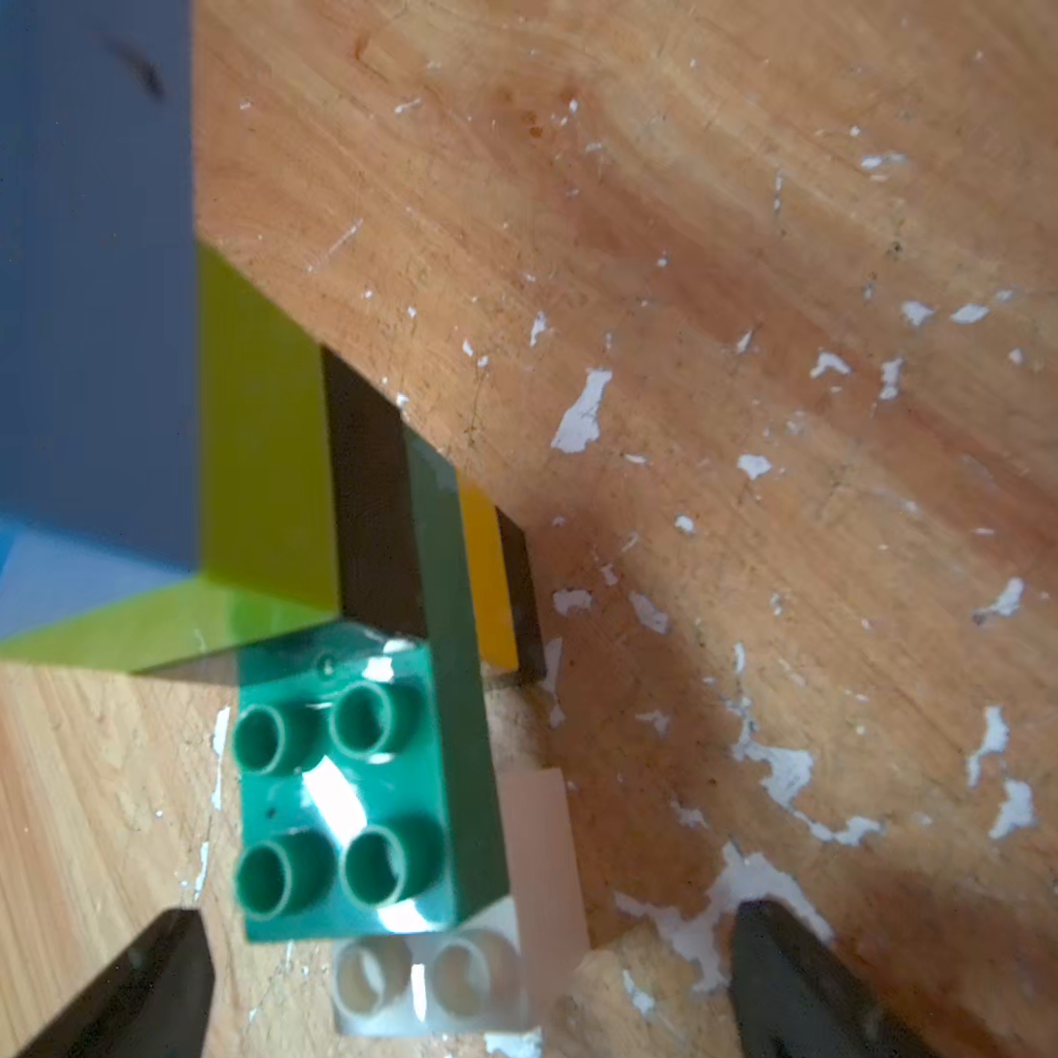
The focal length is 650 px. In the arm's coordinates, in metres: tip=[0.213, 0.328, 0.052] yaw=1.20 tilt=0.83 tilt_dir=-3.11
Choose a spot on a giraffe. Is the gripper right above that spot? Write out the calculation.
Giraffe: at (354, 798)
Spot straight below the gripper: (471, 940)
Offset right in the picture ≈ -0.007 m
Offset up in the picture ≈ 0.019 m
Picture right, in the arm's axes = (cos(yaw), sin(yaw)) = (cos(1.20), sin(1.20)) = (0.362, 0.932)
Picture up, in the arm's axes = (-sin(yaw), cos(yaw)) = (-0.932, 0.362)
Move = offset right * picture right + offset up * picture up = -0.007 * (0.362, 0.932) + 0.019 * (-0.932, 0.362) = (-0.020, 0.000) m
Target = tip + move = (0.213, 0.328) + (-0.020, 0.000) = (0.193, 0.328) m
Length of the move = sqrt((-0.020)^2 + 0.000^2) = 0.02000 m
Lined up (within 0.02 m)? 0.02000 >= 0.02, so no
